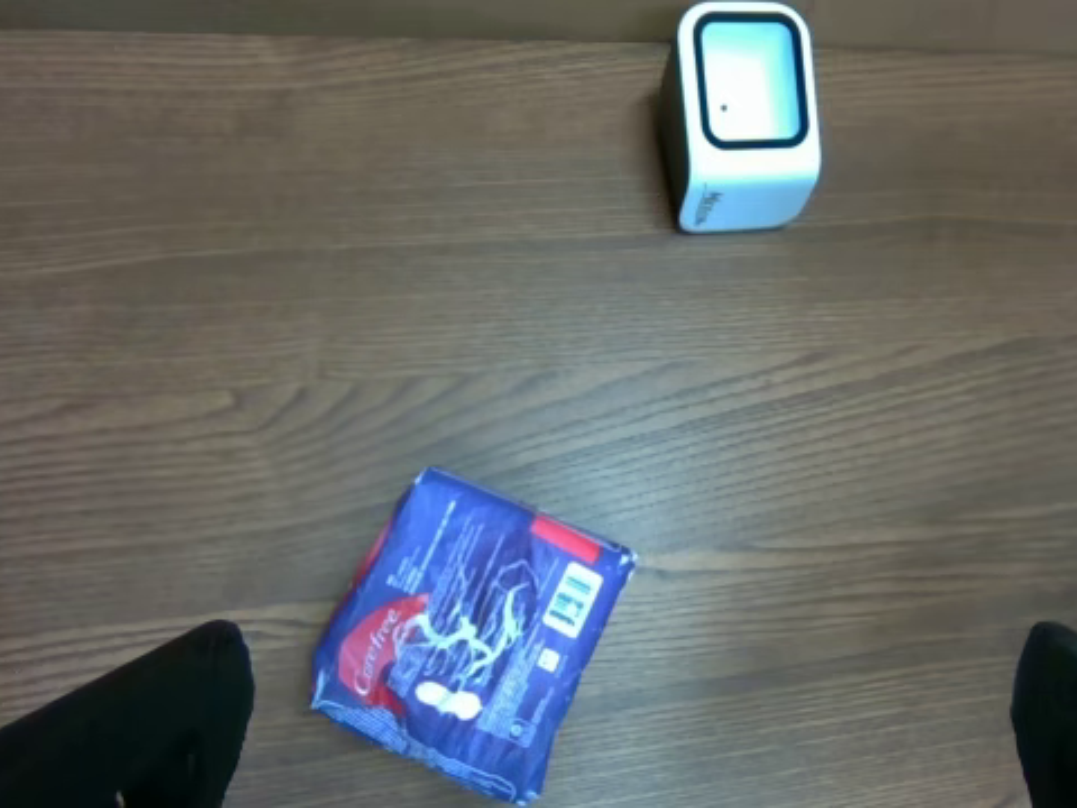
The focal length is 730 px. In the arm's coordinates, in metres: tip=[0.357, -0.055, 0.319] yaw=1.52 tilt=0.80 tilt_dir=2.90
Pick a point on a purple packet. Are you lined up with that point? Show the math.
Purple packet: at (470, 618)
Spot straight below the gripper: (509, 655)
Offset right in the picture ≈ -0.020 m
Offset up in the picture ≈ 0.016 m
Picture right, in the arm's axes = (cos(yaw), sin(yaw)) = (cos(1.52), sin(1.52)) = (0.051, 0.999)
Picture up, in the arm's axes = (-sin(yaw), cos(yaw)) = (-0.999, 0.051)
Move = offset right × picture right + offset up × picture up = -0.020 × (0.051, 0.999) + 0.016 × (-0.999, 0.051) = (-0.017, -0.019) m
Goal = tip + move = (0.357, -0.055) + (-0.017, -0.019) = (0.340, -0.074) m
Distance to move = √((-0.017)² + (-0.019)²) = 0.025 m
Lined up (within 0.02 m)? 0.025 ≥ 0.02, so no
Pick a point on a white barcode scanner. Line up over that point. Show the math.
White barcode scanner: at (739, 81)
Spot straight below the gripper: (509, 655)
Offset right in the picture ≈ 0.120 m
Offset up in the picture ≈ 0.337 m
Picture right, in the arm's axes = (cos(yaw), sin(yaw)) = (cos(1.52), sin(1.52)) = (0.051, 0.999)
Picture up, in the arm's axes = (-sin(yaw), cos(yaw)) = (-0.999, 0.051)
Move = offset right × picture right + offset up × picture up = 0.120 × (0.051, 0.999) + 0.337 × (-0.999, 0.051) = (-0.331, 0.137) m
Goal = tip + move = (0.357, -0.055) + (-0.331, 0.137) = (0.026, 0.082) m
Distance to move = √((-0.331)² + 0.137²) = 0.358 m
Already lined up (within 0.02 m)? 0.358 ≥ 0.02, so no
